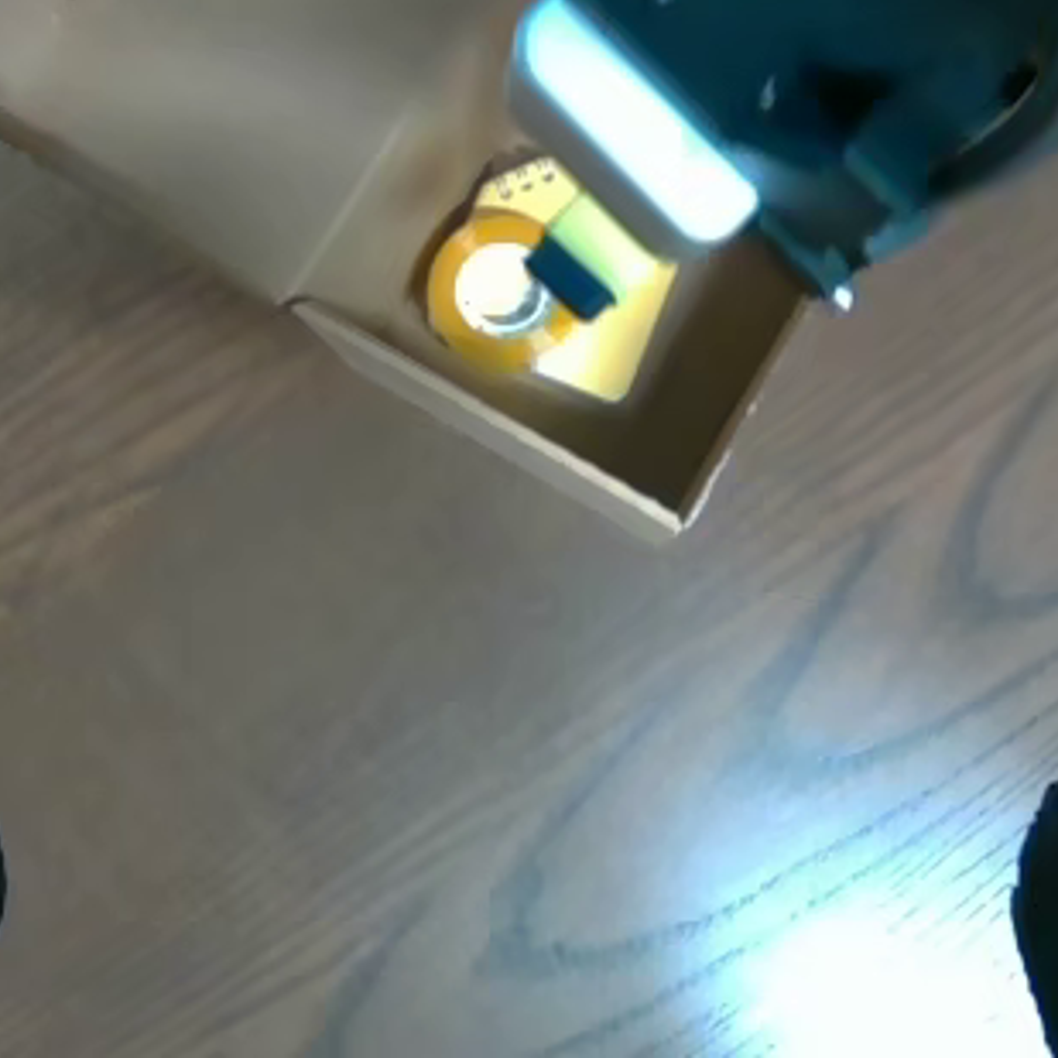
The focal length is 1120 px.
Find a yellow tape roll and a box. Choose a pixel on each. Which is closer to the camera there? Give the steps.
Yellow tape roll: at (501, 320), depth ≈ 39.9 cm
Box: at (220, 15), depth ≈ 35.7 cm
Depths: 35.7 < 39.9
Closer to the camera: box
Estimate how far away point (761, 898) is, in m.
0.39
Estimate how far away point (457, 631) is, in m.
0.41
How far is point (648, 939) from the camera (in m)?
0.39
